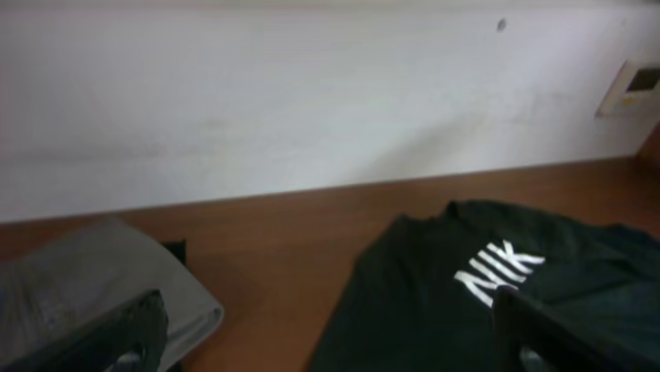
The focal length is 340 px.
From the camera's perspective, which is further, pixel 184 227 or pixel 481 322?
pixel 184 227

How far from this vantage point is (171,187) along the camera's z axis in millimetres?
665

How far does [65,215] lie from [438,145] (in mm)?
781

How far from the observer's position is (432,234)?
618mm

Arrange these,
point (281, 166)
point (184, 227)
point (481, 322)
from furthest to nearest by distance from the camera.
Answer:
point (281, 166), point (184, 227), point (481, 322)

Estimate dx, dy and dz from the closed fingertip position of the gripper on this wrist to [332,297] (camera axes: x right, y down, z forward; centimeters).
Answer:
(0.3, 13.7, 42.5)

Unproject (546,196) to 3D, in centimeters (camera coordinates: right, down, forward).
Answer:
(48.4, 2.3, 74.7)

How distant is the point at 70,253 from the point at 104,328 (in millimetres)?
483

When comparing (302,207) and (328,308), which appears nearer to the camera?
(328,308)

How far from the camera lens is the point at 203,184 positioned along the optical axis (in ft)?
2.23

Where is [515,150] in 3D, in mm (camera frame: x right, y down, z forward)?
(445, -88, 805)

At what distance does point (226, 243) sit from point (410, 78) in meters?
0.46

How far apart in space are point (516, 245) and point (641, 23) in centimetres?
52.7

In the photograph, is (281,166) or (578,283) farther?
(281,166)

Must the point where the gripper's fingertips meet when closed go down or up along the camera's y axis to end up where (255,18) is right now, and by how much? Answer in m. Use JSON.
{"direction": "up", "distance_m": 0.297}

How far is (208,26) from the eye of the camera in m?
0.52

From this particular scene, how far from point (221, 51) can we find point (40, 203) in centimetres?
45.1

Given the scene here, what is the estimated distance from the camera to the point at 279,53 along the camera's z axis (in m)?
0.56

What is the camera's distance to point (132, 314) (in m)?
0.08

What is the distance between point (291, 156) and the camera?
2.243 feet

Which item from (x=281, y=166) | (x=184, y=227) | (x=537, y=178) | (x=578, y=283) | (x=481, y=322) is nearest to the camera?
(x=481, y=322)

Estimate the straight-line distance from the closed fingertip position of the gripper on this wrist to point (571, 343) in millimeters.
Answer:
57

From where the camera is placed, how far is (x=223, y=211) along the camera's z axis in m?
0.68

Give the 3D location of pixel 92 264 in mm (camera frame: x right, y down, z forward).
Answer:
(-312, 101, 434)

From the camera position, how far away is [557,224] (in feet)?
2.08

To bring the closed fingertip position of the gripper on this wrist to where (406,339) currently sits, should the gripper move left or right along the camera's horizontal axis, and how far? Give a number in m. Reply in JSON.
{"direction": "right", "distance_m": 0.105}

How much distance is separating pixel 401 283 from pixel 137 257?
0.39 m
